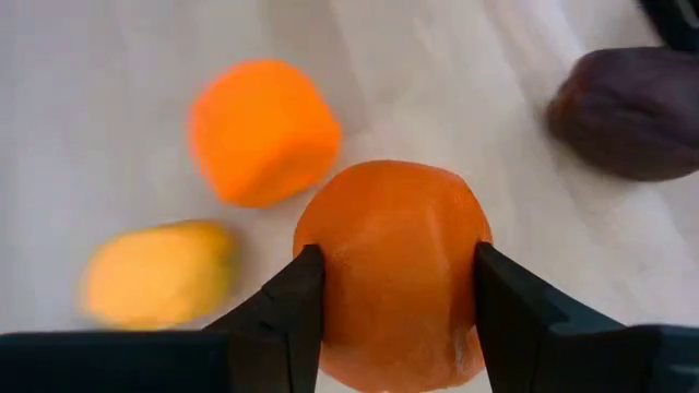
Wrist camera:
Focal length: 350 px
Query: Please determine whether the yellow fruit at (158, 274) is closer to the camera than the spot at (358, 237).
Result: no
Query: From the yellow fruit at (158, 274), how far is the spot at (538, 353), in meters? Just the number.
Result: 0.161
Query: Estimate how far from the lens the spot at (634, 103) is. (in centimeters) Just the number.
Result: 17.1
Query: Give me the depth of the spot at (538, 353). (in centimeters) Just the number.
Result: 6.2
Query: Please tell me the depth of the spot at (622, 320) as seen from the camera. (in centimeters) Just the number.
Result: 19.4
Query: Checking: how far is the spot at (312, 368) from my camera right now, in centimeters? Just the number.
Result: 8.4
